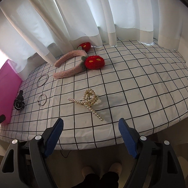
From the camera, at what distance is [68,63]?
35.9 cm

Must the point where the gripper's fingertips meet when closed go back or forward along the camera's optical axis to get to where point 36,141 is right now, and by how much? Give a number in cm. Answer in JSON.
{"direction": "back", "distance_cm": 6.8}

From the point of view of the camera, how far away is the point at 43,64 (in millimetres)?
449

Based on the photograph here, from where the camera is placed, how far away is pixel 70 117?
219 millimetres

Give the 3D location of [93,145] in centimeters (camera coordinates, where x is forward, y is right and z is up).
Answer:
(17.9, 0.0, -11.9)

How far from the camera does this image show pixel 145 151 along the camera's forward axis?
0.052m

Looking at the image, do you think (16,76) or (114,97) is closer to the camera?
(114,97)

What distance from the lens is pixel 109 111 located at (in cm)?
20.7

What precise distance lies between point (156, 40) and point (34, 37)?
0.603 metres

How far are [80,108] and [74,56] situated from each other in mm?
265

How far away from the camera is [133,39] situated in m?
0.357

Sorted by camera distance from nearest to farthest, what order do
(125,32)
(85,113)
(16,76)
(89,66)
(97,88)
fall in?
(85,113) < (97,88) < (89,66) < (125,32) < (16,76)

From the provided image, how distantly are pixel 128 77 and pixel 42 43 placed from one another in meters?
0.377

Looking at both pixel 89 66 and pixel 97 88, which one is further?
pixel 89 66

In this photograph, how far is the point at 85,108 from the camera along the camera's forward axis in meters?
0.223

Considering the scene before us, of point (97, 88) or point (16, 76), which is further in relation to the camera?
point (16, 76)

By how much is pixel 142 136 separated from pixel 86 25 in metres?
0.377

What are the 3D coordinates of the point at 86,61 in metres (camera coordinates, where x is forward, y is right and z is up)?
(0.281, -0.023, 0.107)

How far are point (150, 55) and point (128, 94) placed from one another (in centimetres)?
21.8

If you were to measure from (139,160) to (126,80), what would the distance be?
8.85 inches

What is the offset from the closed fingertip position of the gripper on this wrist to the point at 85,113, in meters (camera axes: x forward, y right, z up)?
(0.089, -0.018, -0.004)

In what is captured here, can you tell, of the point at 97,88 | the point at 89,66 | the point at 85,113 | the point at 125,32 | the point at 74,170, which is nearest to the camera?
the point at 85,113

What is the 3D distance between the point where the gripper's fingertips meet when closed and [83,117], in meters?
0.088

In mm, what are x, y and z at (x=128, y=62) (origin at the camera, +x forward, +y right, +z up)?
(278, 121, 108)

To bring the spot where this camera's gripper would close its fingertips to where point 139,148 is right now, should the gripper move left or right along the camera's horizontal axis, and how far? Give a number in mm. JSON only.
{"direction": "right", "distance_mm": 44}

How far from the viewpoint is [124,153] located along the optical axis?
0.629 m

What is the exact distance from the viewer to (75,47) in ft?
1.209
